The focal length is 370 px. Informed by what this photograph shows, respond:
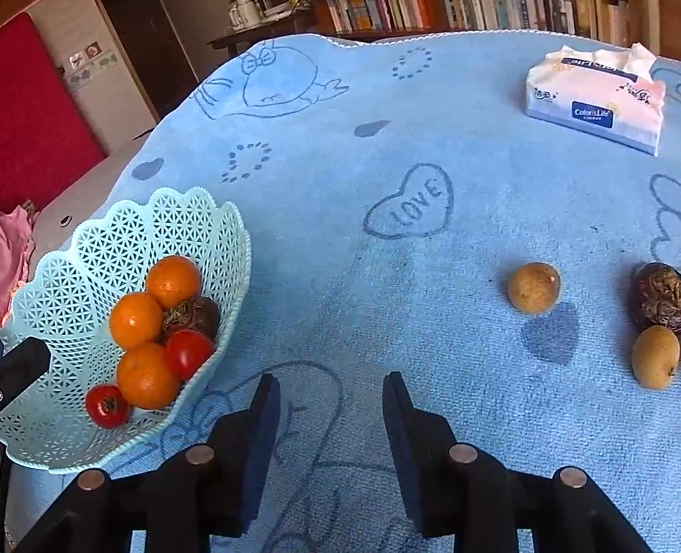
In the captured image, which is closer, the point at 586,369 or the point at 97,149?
the point at 586,369

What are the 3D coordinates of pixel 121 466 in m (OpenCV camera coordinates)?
(-0.124, 0.108, 0.165)

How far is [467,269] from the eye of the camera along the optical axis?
201mm

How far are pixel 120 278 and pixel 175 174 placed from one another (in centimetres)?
12.1

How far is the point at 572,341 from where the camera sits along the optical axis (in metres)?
0.15

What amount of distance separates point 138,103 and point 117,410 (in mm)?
3707

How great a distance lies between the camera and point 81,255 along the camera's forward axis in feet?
0.84

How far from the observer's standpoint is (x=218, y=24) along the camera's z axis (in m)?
3.12

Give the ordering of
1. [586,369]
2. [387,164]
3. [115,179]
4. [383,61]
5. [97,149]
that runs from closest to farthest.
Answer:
1. [586,369]
2. [387,164]
3. [383,61]
4. [115,179]
5. [97,149]

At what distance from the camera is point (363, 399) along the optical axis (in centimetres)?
16.8

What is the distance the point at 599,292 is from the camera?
0.17m

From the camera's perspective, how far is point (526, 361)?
15.6 centimetres

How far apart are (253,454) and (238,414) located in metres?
0.02

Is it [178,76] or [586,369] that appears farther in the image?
[178,76]

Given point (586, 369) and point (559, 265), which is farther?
point (559, 265)

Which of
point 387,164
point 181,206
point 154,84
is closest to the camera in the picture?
point 181,206

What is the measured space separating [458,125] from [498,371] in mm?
228

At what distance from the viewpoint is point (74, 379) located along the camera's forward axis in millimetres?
213

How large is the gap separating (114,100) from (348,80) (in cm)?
342.9

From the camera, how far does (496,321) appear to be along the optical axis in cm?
17.5

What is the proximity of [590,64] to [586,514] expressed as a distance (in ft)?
1.10

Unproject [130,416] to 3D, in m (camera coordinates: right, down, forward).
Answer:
(-0.127, 0.084, 0.188)

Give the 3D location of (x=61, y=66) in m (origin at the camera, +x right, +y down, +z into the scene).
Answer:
(-2.508, -1.946, 2.259)
